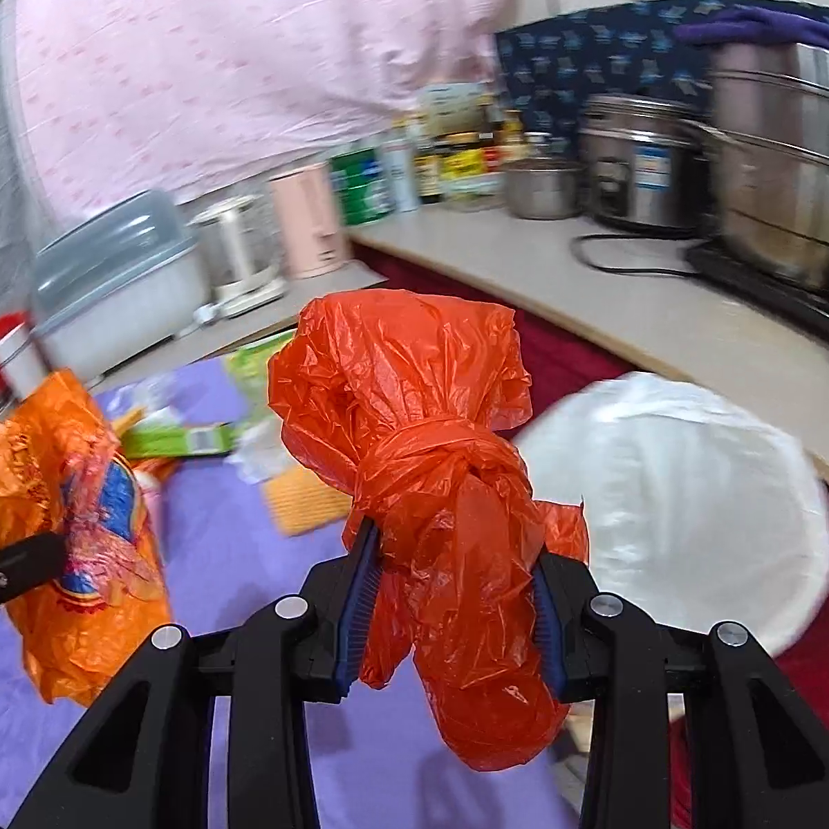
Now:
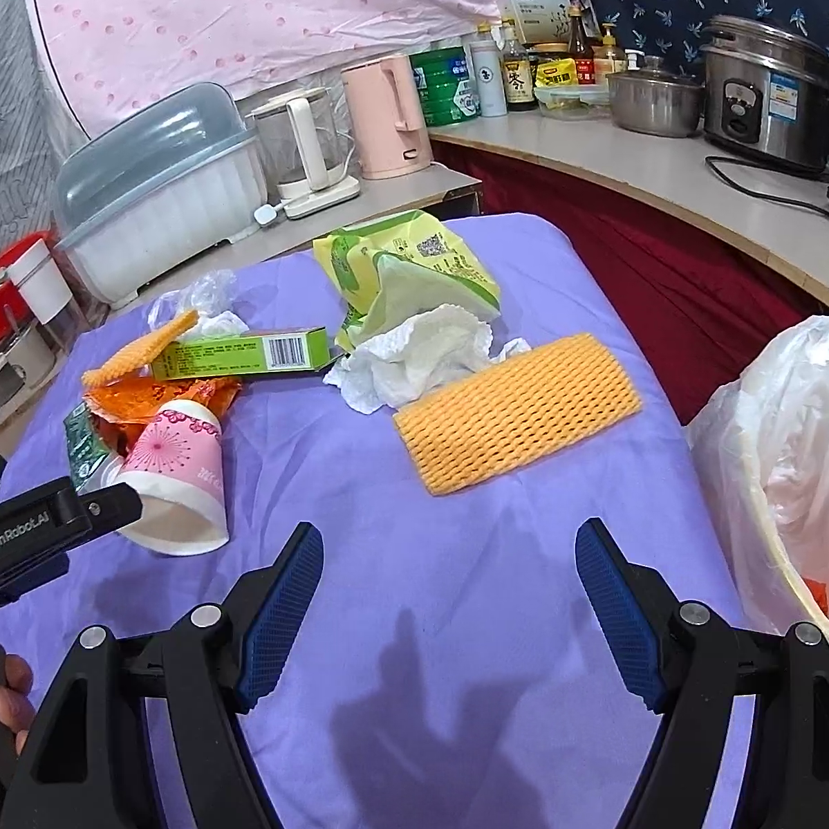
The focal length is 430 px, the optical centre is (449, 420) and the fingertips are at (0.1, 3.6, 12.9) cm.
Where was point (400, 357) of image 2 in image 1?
[271, 443]
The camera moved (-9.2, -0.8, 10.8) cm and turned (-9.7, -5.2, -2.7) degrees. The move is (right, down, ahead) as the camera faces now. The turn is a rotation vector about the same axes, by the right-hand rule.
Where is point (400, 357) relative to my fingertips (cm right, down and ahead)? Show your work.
Same point in image 1: (271, 443)
Lens distortion: too large to triangulate
Estimated depth ~ 25.0 cm
Right of the camera = (x - centre x) * depth / focal length = (400 - 449) * 25.0 / 430 = -2.8 cm
Down from the camera = (y - centre y) * depth / focal length = (357 - 420) * 25.0 / 430 = -3.7 cm
From the fingertips = (right, down, depth) - fingertips = (-2.8, -3.7, 25.0) - (0.1, 3.6, 12.9) = (-2.9, -7.3, 12.1) cm
Would closing now pinch that exact spot? no
